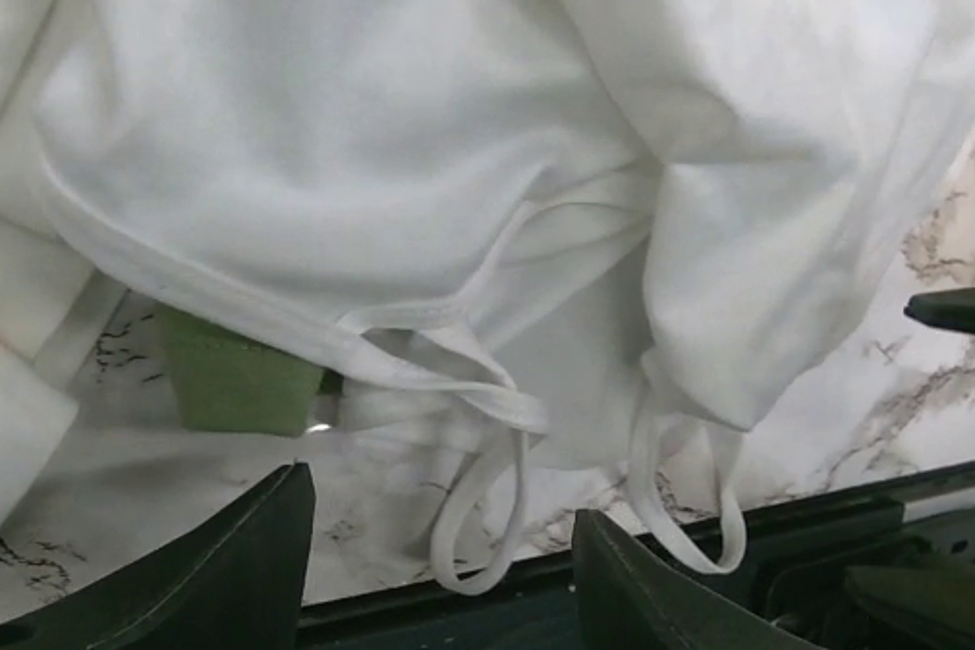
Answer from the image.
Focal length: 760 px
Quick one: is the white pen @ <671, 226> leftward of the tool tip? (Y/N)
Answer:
Not in the image
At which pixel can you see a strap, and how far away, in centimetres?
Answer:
<516, 417>, 17.5 cm
